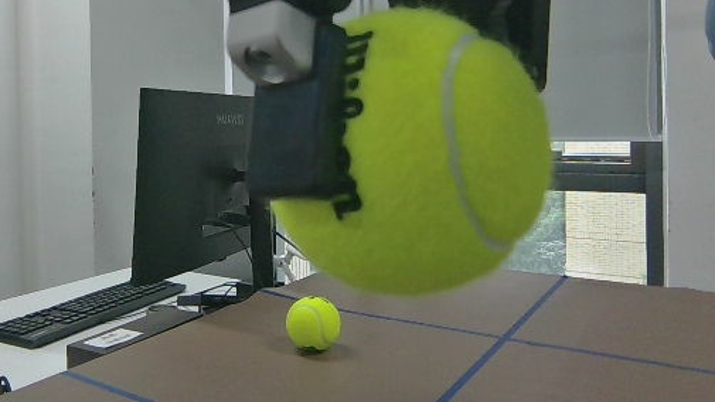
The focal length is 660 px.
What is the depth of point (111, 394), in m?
0.707
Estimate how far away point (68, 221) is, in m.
2.425
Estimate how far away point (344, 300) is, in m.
1.053
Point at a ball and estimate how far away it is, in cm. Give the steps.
Pixel: (446, 126)
Opposite edges: (372, 290), (476, 33)
Span in the image = sqrt((476 - 372)^2 + (290 - 33)^2) = 277 px
True span ≈ 6.9 cm
Depth = focal length * true span / span in the image = 660 * 6.9 / 277 = 16.4 cm
